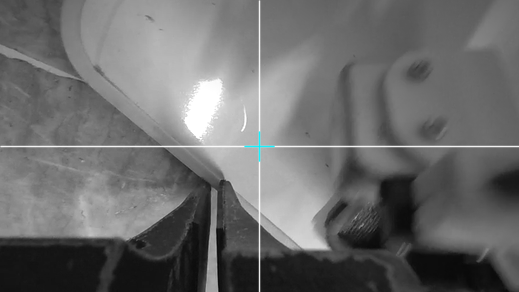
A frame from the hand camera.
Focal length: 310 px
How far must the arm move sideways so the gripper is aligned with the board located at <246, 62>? 1.4 cm to the right
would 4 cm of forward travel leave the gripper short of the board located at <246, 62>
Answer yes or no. no
